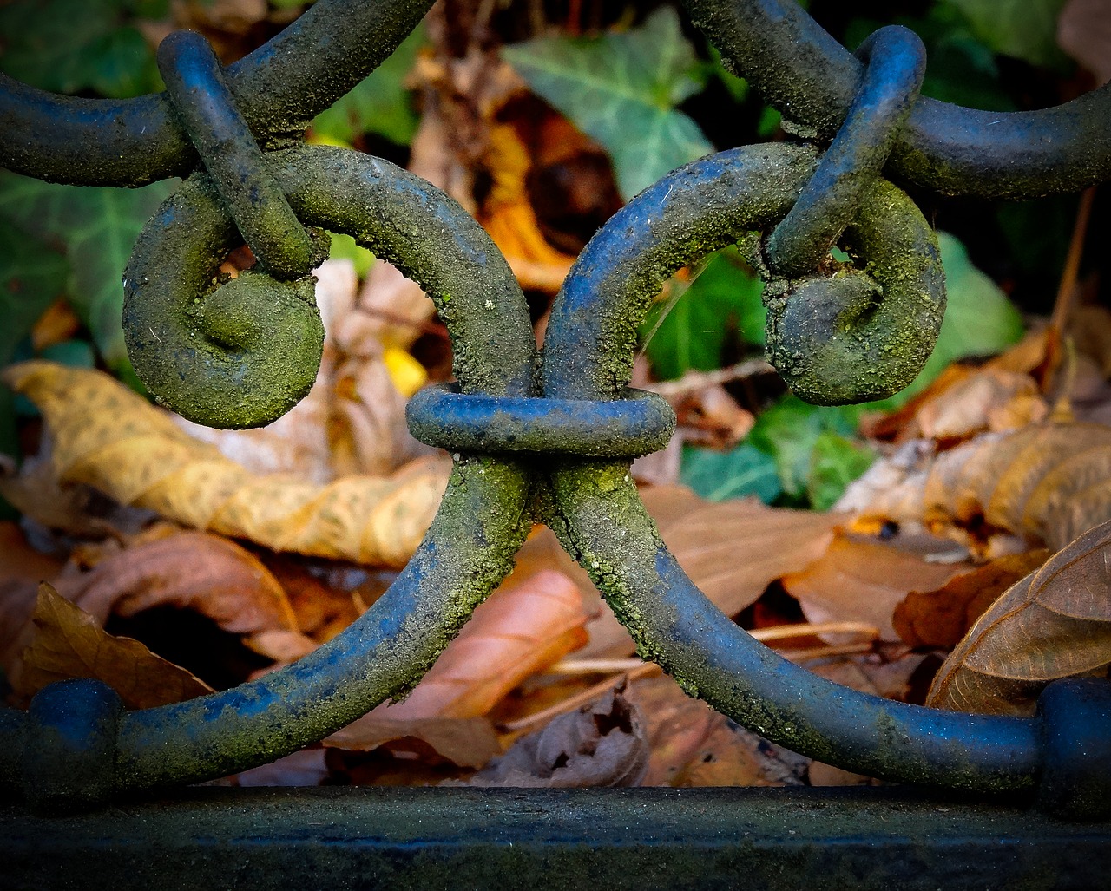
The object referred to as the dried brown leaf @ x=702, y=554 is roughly 9.8 cm long.
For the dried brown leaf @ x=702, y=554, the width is 4.0 cm.
